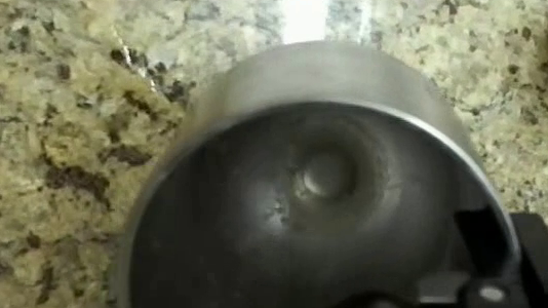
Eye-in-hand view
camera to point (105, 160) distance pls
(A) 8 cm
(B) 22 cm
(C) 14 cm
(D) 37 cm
(D)
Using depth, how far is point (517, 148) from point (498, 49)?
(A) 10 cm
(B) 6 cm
(B)
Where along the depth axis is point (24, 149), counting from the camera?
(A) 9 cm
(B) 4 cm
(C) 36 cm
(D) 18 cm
(C)
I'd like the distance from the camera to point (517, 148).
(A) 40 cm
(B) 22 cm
(A)
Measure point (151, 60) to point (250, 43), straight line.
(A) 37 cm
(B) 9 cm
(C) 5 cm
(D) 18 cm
(C)
